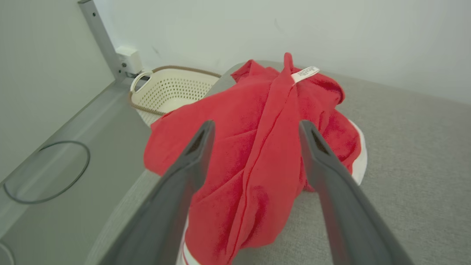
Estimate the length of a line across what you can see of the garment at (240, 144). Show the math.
Real span: about 14.2 cm
Opposite edges: (210, 96), (287, 216)
Span in the image = sqrt((287 - 210)^2 + (216 - 96)^2) = 143 px
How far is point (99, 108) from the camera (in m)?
0.816
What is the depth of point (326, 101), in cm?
24.9
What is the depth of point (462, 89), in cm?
50.6
